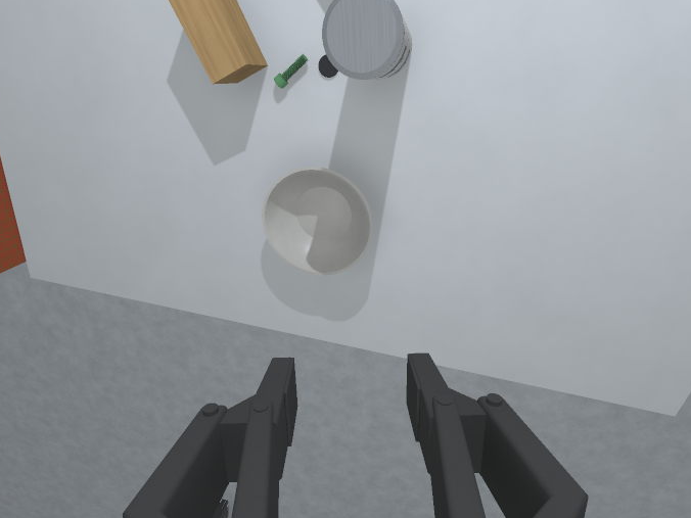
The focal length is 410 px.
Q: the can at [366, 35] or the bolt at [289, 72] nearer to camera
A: It looks like the can is nearer.
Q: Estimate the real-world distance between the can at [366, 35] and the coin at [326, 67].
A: It's about 5.7 inches.
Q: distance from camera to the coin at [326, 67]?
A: The coin at [326, 67] sits about 15.5 inches away.
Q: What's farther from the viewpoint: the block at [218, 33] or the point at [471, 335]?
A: It would be the point at [471, 335].
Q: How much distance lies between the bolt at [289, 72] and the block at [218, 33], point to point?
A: Roughly 2.8 inches.
